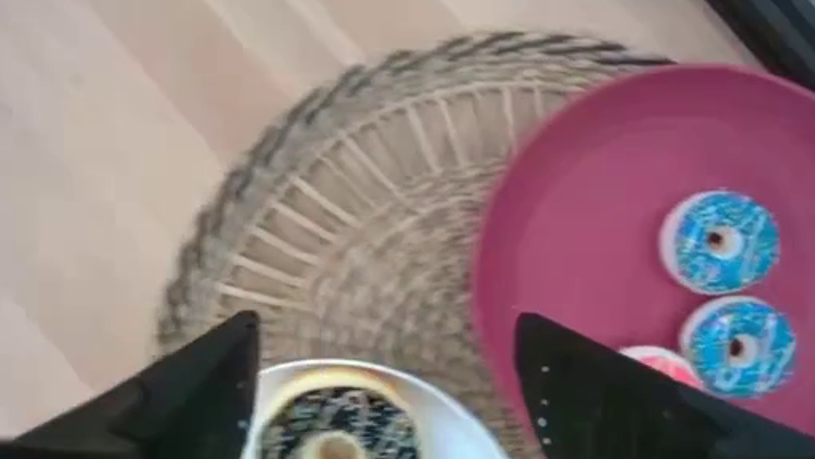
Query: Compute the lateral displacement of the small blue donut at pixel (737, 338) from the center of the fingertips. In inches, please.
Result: Right 6.9 inches
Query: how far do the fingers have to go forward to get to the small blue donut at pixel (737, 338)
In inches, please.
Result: 4.6 inches
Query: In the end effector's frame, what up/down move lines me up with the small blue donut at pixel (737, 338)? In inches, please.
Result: Down 2.5 inches
